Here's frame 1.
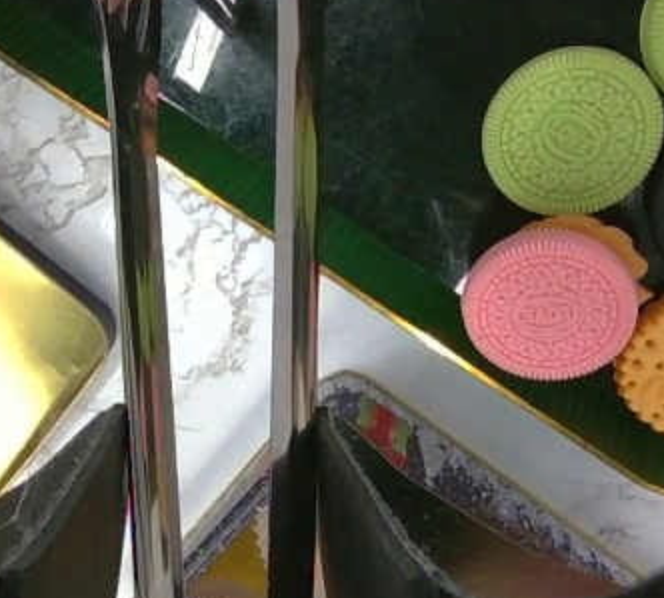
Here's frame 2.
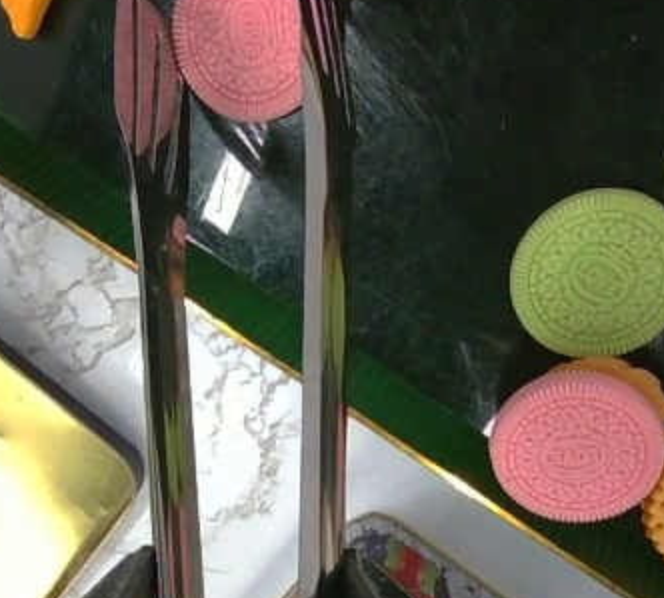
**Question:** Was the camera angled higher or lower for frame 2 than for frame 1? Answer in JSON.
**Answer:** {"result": "higher"}

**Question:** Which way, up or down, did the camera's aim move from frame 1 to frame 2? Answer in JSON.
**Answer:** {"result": "up"}

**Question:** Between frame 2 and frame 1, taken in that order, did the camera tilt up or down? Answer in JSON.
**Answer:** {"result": "down"}

